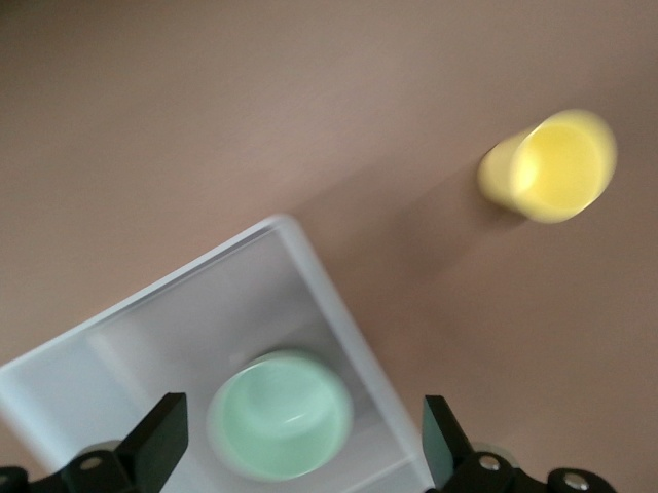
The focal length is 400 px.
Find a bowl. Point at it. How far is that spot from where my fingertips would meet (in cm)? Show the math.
Where the fingertips would meet: pixel (307, 401), depth ≈ 16.4 cm
Bowl: pixel (280, 414), depth ≈ 41.4 cm
Forward = object depth - fingertip depth = 41.4 - 16.4 = 25.0 cm
Right of the fingertips ≈ -4.4 cm
Down from the fingertips ≈ 10.8 cm
Straight-line distance = √(forward² + right² + down²) = √(25.0² + (-4.4)² + 10.8²) = 27.6 cm
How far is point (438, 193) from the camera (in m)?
0.38
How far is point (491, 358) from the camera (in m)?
0.42
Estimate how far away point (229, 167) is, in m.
0.36
